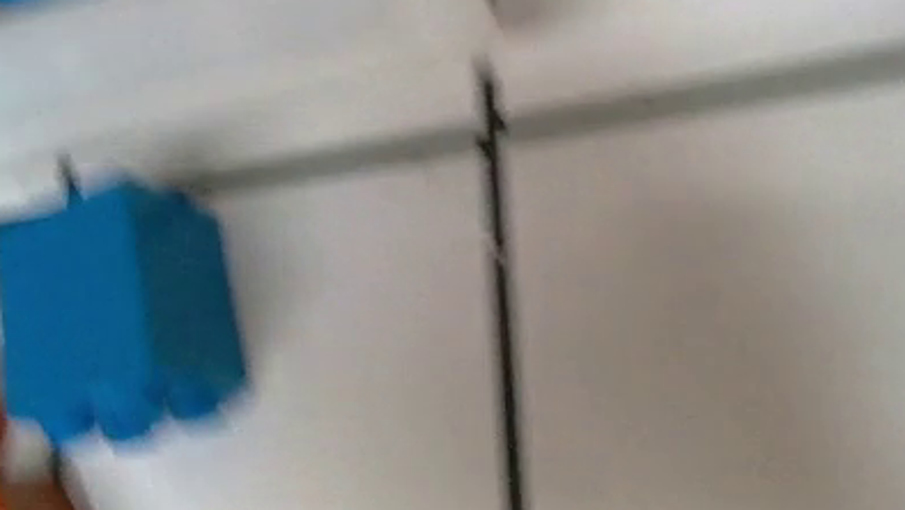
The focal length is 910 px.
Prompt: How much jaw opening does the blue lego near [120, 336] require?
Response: 4.2 centimeters

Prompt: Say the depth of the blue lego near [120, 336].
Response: 15.4 centimeters

